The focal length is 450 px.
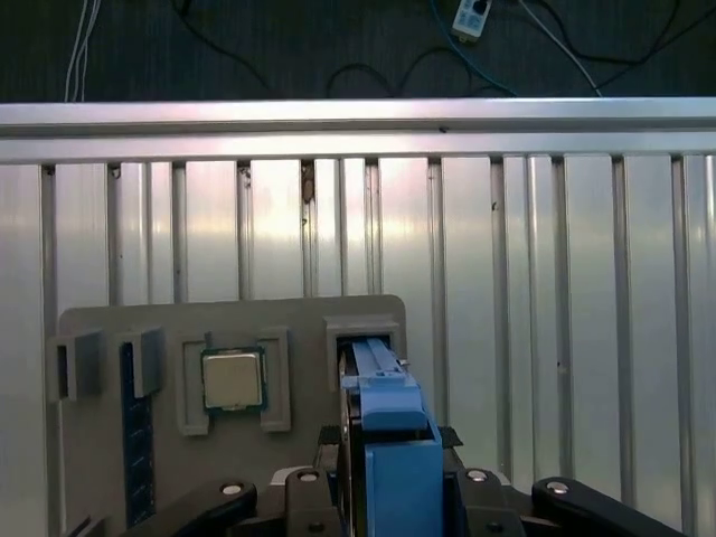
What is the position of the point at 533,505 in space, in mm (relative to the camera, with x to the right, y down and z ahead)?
(45, 58, 111)

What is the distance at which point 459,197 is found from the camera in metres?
0.280

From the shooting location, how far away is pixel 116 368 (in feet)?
0.848

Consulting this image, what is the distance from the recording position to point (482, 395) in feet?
0.910

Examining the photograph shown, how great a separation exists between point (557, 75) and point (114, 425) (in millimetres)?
1261

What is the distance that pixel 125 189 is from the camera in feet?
0.890

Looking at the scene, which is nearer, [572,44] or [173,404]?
[173,404]

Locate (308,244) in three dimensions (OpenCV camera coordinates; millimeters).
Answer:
(-30, -19, 279)

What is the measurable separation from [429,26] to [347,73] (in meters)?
0.244

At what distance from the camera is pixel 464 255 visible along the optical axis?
279 millimetres

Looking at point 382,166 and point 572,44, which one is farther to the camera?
point 572,44

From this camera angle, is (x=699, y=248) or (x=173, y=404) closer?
(x=173, y=404)

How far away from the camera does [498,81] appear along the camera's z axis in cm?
113.2

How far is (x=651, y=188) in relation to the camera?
28.5 centimetres

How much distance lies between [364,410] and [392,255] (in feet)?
0.531

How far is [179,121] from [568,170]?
0.808ft

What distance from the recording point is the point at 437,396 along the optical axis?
0.909 feet
